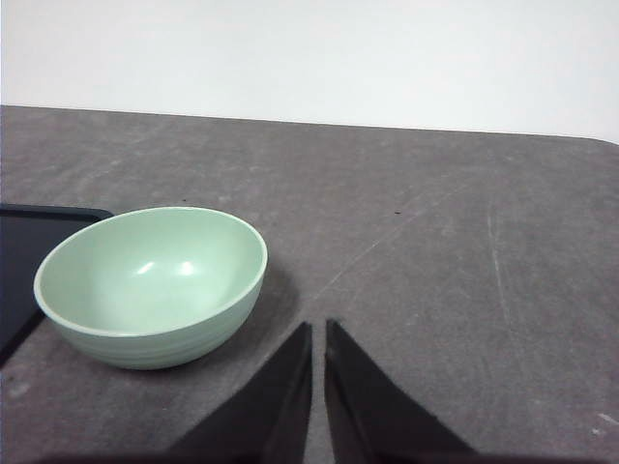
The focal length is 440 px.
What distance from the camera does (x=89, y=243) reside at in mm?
303

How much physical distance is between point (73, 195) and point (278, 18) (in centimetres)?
37.4

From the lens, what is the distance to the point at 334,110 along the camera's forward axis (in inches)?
27.29

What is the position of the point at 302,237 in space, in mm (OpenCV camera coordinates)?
(-15, 6, 411)

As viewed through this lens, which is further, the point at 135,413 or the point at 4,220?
the point at 4,220

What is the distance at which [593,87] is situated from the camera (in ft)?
2.17

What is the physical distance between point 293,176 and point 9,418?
0.36 m

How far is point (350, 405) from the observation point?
80 mm

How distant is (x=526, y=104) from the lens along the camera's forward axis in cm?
67.7

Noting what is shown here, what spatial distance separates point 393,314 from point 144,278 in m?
0.19

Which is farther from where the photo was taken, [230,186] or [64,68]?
[64,68]

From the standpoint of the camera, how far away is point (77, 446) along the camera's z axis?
227 millimetres

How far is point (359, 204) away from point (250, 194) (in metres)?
0.12

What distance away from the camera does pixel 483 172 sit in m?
0.56

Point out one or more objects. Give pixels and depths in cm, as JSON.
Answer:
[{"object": "bowl", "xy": [155, 286], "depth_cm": 33.4}]

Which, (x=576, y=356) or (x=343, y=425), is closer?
(x=343, y=425)

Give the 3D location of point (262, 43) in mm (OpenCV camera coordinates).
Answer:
(-81, -277, 647)

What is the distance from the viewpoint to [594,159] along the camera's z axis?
624 mm
